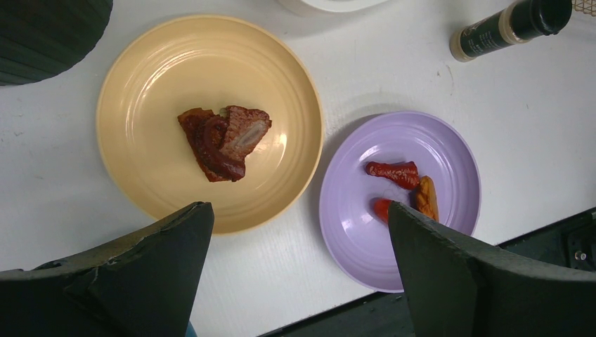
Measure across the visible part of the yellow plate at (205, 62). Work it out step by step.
Real size ≈ 19.9 cm
Edges: (100, 94), (320, 149)
Size in the image = √((320 - 100)² + (149 - 94)²) = 227 px
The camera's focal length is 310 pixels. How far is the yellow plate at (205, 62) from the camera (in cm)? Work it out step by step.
Depth = focal length · real size / size in the image = 310 · 19.9 / 227 = 27.2 cm
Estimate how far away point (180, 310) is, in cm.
11.3
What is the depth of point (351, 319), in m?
0.36
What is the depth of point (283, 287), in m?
0.34
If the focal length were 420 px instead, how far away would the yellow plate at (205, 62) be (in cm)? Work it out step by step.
Depth = focal length · real size / size in the image = 420 · 19.9 / 227 = 36.8 cm
